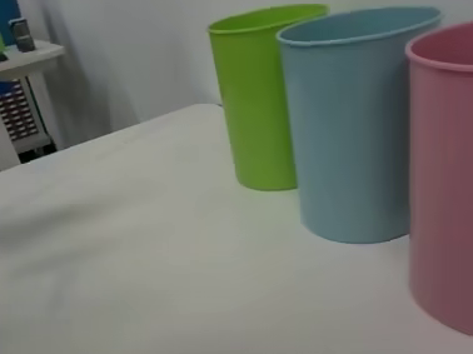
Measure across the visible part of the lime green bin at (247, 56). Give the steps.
True size ≈ 25.4 cm
Edges: (239, 179), (270, 8)
Apparent size = sqrt((270 - 239)^2 + (179 - 8)^2) = 174 px
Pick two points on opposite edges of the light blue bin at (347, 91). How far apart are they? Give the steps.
True size ≈ 26.9 cm
Edges: (357, 10), (383, 240)
Apparent size = sqrt((383 - 357)^2 + (240 - 10)^2) = 231 px
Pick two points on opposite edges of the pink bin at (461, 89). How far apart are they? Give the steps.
True size ≈ 25.7 cm
Edges: (458, 25), (458, 329)
Apparent size = 329 - 25 = 304 px
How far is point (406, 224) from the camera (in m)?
0.54
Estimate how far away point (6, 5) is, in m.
1.84
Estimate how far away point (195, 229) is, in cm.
64.9
